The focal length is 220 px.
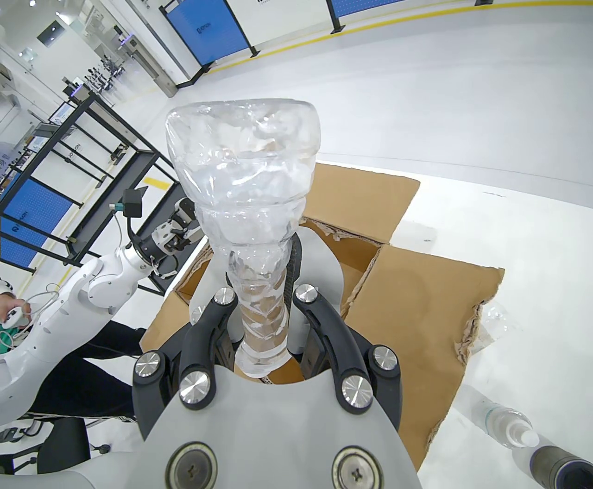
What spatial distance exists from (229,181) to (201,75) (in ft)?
16.879

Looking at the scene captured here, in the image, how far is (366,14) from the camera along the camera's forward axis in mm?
2023

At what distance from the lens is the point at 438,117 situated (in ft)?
4.045

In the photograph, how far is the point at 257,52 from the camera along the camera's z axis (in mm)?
3097

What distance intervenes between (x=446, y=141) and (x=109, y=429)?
2.713 m

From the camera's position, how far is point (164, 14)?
3.200 meters

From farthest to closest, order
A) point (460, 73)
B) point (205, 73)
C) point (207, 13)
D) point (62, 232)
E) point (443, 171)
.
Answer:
point (205, 73) → point (62, 232) → point (207, 13) → point (460, 73) → point (443, 171)

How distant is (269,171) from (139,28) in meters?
5.103

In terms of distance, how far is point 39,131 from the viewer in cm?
226.5

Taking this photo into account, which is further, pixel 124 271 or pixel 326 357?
pixel 124 271

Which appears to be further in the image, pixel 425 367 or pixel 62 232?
pixel 62 232

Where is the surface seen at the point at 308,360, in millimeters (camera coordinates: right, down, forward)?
(11, 46, 85)

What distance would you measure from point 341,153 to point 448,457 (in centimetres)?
153.0

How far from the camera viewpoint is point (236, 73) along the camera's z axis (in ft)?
10.440

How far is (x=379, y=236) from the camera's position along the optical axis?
28.6cm

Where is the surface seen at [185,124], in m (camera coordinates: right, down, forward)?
(-0.030, -0.038, 0.072)

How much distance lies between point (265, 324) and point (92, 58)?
5.612 meters

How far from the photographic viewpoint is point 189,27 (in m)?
3.241

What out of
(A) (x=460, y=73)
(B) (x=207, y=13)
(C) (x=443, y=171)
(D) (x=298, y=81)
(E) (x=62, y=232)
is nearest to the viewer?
(C) (x=443, y=171)

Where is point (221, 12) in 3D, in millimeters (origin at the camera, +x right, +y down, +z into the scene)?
(-745, -3088, 2777)

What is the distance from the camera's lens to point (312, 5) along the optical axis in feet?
7.160

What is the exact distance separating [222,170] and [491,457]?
0.459 metres
